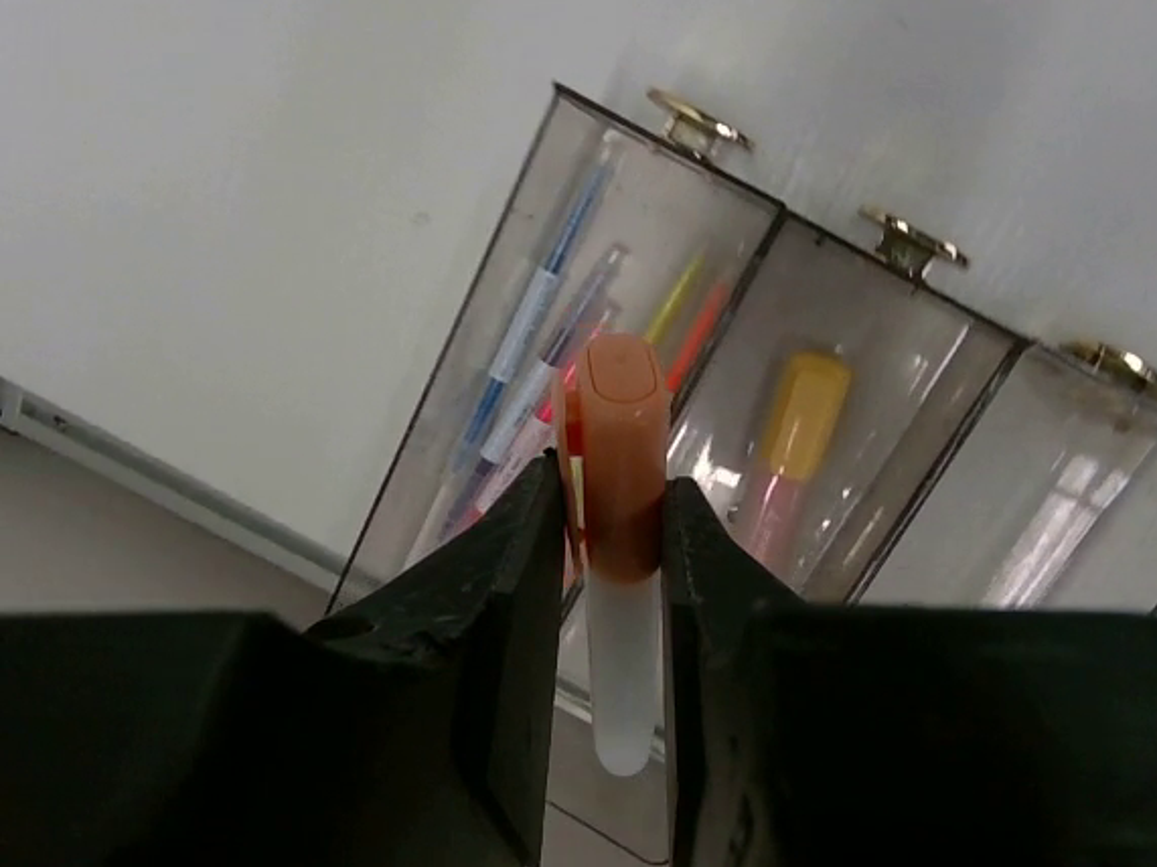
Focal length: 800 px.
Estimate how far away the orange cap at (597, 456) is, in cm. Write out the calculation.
True size ≈ 1.7 cm
Edge pixels: (560, 454), (665, 461)
Size in pixels = sqrt((665 - 560)^2 + (461 - 454)^2) = 105 px
Depth = focal length * true size / size in pixels = 800 * 1.7 / 105 = 13.0 cm
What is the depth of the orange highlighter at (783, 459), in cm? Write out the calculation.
True size ≈ 2.4 cm
Edge pixels: (756, 451), (814, 469)
Size in pixels = sqrt((814 - 756)^2 + (469 - 451)^2) = 61 px
Depth = focal length * true size / size in pixels = 800 * 2.4 / 61 = 31.5 cm
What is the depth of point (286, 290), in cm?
33.9
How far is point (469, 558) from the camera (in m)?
0.097
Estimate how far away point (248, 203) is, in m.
0.335
